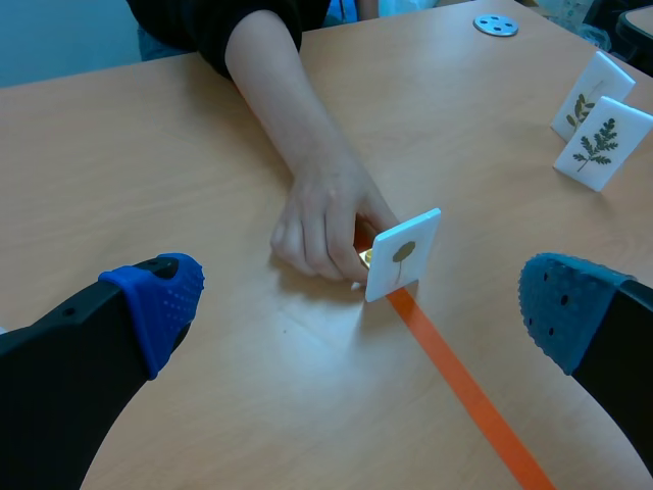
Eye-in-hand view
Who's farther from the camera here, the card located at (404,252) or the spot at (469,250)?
spot at (469,250)
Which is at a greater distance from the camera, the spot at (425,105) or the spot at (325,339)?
spot at (425,105)
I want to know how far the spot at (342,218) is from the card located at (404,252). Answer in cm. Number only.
5.4
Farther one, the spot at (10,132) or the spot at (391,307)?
spot at (10,132)
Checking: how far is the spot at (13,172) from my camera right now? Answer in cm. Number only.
38.9
